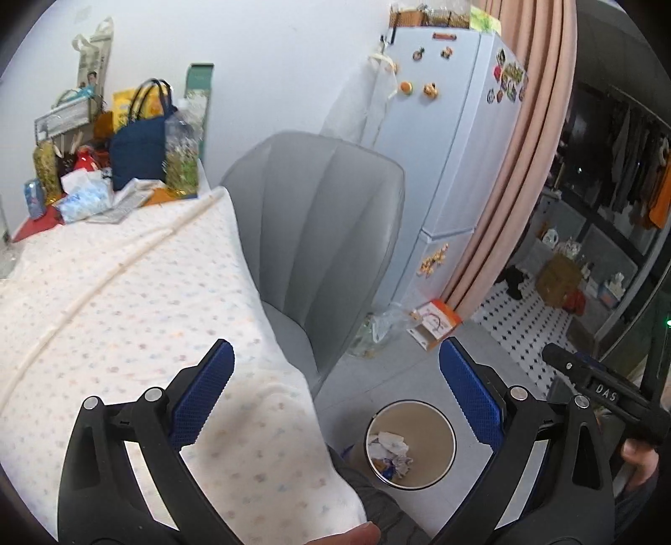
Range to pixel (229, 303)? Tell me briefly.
The camera is separated from pixel (229, 303) by 30.7 cm.
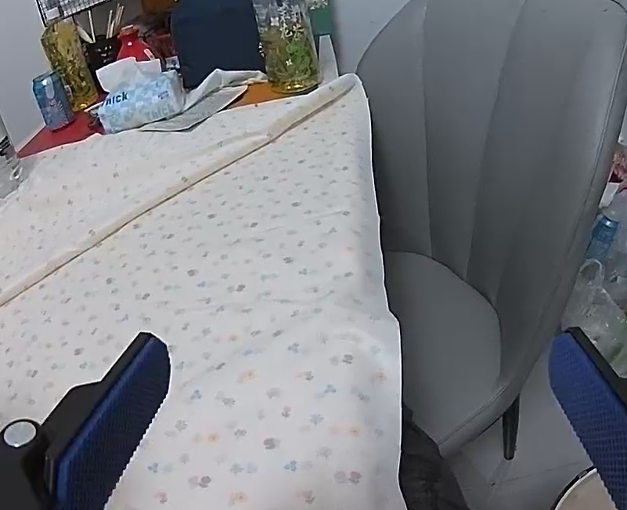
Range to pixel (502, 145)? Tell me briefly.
The camera is separated from pixel (502, 145) by 58.7 cm.
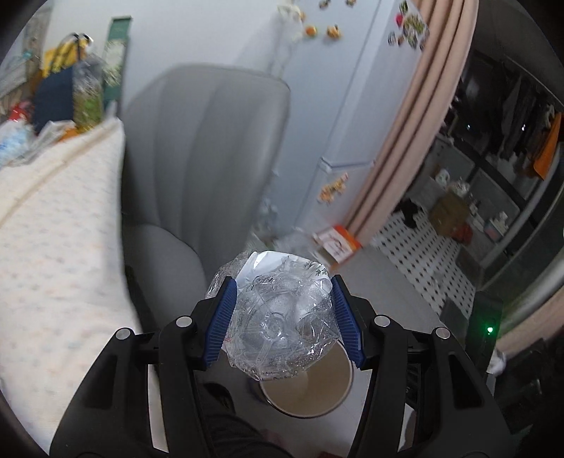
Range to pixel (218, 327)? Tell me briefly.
The camera is separated from pixel (218, 327) by 8.1 cm.
